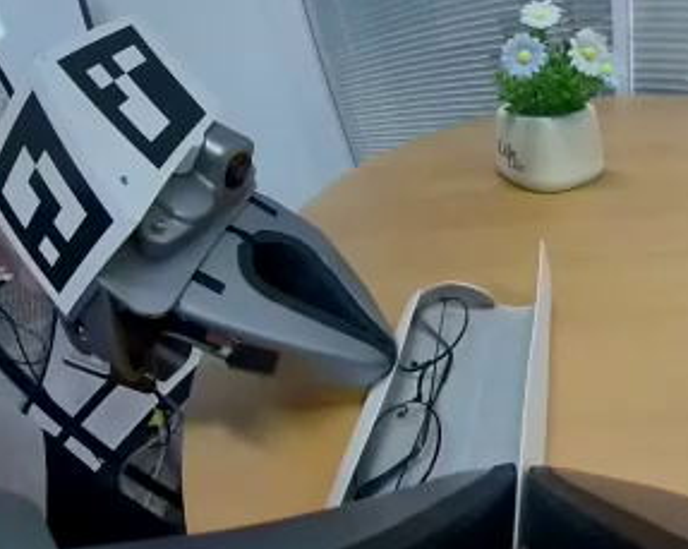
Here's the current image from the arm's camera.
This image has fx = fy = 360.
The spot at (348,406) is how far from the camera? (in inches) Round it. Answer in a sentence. In camera coordinates, the spot at (348,406) has a depth of 9 in.
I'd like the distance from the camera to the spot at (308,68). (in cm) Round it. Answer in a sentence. From where the picture was taken, the spot at (308,68) is about 152 cm away.
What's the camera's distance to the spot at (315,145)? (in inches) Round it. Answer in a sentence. Along the camera's viewing axis, the spot at (315,145) is 66 in out.
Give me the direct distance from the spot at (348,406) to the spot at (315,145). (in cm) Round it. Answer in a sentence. The straight-line distance between the spot at (348,406) and the spot at (315,145) is 159 cm.
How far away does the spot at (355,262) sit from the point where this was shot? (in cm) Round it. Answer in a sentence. The spot at (355,262) appears at a camera distance of 36 cm.
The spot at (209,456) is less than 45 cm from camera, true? Yes
